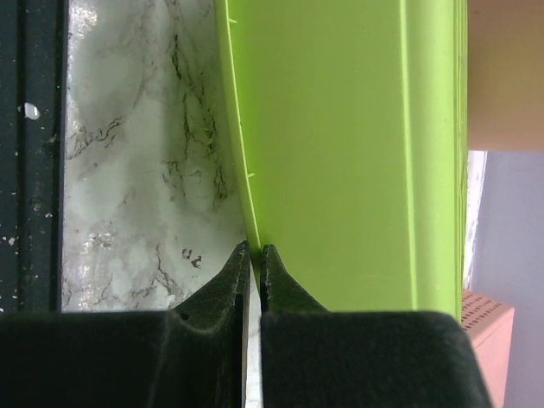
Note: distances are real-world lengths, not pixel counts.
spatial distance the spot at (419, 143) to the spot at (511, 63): 31.1 centimetres.
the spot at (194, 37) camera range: 25.1 centimetres.
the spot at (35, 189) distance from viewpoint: 19.5 centimetres.
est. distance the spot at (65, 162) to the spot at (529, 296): 75.7 centimetres.
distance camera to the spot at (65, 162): 20.5 centimetres.
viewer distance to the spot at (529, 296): 61.6 centimetres.
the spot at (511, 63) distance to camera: 35.7 centimetres.
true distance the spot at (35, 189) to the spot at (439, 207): 21.8 centimetres.
